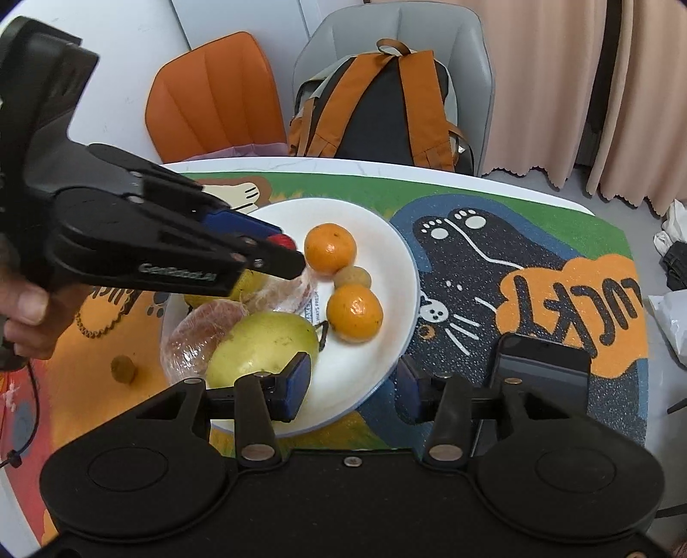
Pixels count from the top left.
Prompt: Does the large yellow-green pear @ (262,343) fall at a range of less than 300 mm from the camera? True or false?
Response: true

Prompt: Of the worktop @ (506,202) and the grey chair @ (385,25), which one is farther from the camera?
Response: The grey chair is the more distant one.

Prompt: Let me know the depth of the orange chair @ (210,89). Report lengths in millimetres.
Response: 846 mm, roughly.

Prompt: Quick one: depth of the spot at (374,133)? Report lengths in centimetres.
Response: It's 53.3 cm away.

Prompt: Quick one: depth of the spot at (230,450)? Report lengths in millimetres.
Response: The spot at (230,450) sits about 201 mm away.

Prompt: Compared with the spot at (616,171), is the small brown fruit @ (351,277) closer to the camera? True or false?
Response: true

